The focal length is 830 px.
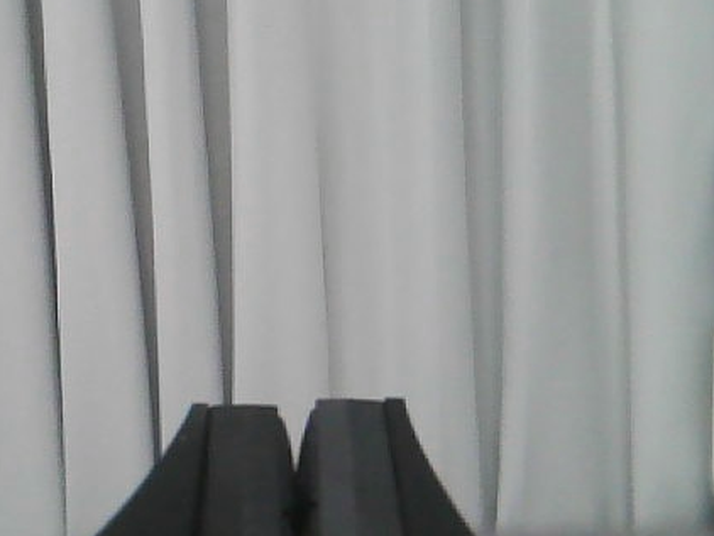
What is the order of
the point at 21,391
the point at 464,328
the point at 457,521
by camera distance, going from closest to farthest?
the point at 457,521 < the point at 21,391 < the point at 464,328

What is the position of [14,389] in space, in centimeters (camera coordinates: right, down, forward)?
(-29.4, 10.5, 69.9)

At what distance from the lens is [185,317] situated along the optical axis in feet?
2.351

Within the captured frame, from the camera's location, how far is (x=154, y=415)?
2.372 ft

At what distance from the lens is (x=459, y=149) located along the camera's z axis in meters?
0.754

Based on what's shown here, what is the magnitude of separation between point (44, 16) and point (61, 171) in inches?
5.32

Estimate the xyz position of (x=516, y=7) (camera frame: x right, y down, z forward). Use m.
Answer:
(0.141, -0.232, 0.749)

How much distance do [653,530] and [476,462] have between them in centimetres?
16.6

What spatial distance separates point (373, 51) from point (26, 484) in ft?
1.604

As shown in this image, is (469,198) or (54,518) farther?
(469,198)

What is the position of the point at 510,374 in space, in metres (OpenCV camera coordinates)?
(0.136, 0.095, 0.761)

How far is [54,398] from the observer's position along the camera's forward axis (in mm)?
704

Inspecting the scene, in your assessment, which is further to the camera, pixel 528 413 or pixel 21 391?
pixel 528 413

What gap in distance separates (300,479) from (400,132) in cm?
67.5

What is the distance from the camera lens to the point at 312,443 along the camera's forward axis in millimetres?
97

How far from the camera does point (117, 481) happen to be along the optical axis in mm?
713

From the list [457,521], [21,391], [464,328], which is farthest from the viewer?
[464,328]

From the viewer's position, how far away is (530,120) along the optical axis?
29.45 inches

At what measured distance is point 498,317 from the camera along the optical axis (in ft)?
2.536

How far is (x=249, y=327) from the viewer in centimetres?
72.5

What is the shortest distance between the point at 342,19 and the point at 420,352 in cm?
31.1

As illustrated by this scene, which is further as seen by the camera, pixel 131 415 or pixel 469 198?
pixel 469 198
